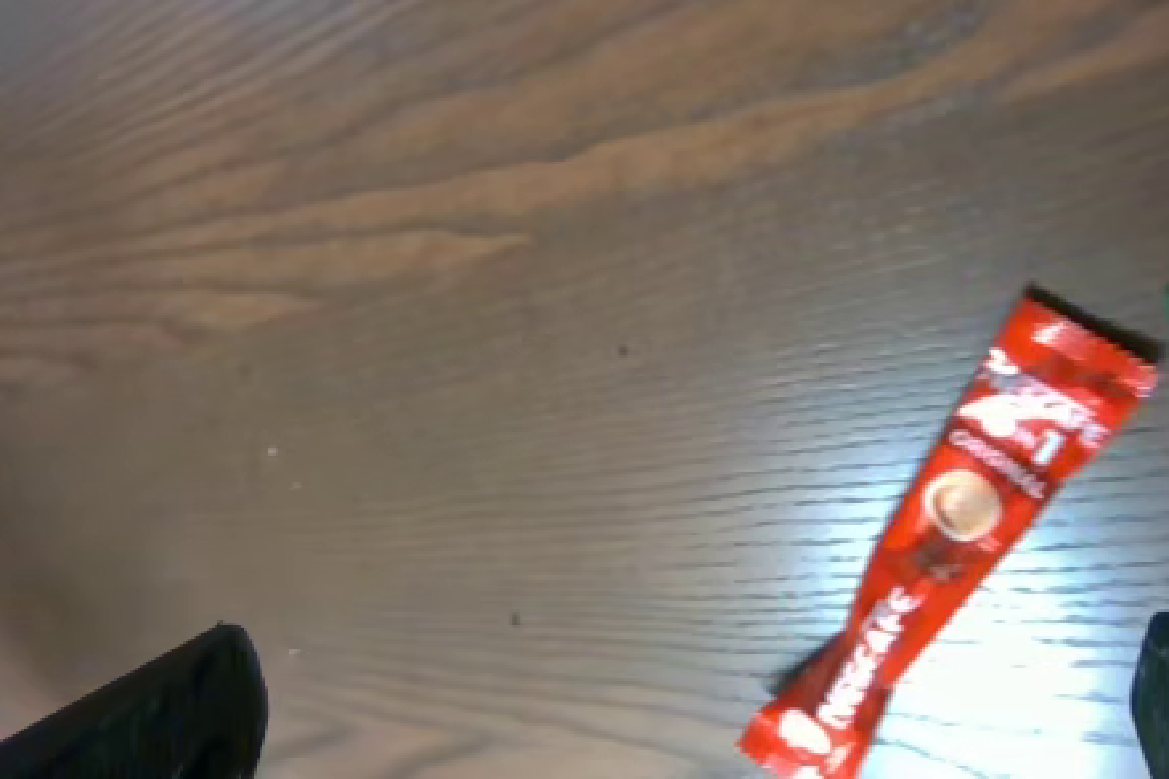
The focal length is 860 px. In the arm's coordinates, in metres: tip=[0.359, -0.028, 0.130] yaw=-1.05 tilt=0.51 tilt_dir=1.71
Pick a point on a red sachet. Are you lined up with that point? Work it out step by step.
Red sachet: pixel (1058, 385)
Where the gripper would land: (945, 402)
Gap right in the picture ≈ 0.026 m
Gap up in the picture ≈ 0.009 m
Picture right, in the arm's axes = (cos(yaw), sin(yaw)) = (cos(-1.05), sin(-1.05)) = (0.498, -0.867)
Picture up, in the arm's axes = (-sin(yaw), cos(yaw)) = (0.867, 0.498)
Move = gap right × picture right + gap up × picture up = 0.026 × (0.498, -0.867) + 0.009 × (0.867, 0.498) = (0.021, -0.018) m
Target = tip + move = (0.359, -0.028) + (0.021, -0.018) = (0.380, -0.046) m
Length of the move = √(0.021² + (-0.018)²) = 0.028 m
Lined up (within 0.02 m)? 0.028 ≥ 0.02, so no
